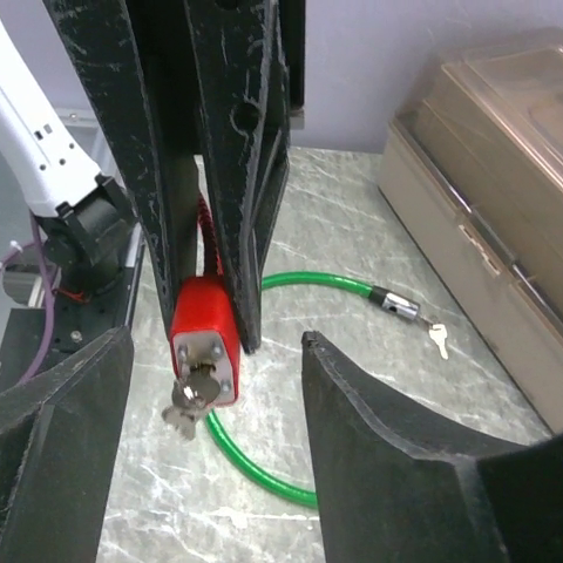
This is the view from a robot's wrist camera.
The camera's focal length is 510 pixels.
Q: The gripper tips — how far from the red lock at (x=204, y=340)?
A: 0.3 centimetres away.
